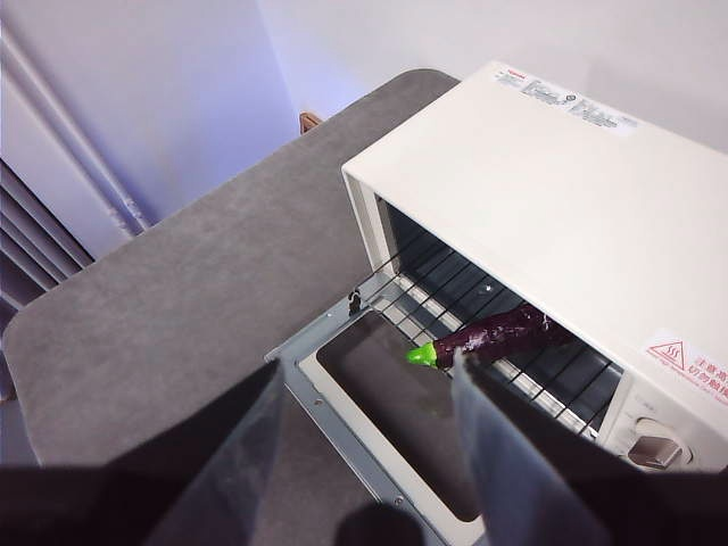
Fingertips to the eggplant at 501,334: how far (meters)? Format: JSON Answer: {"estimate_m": 0.315}
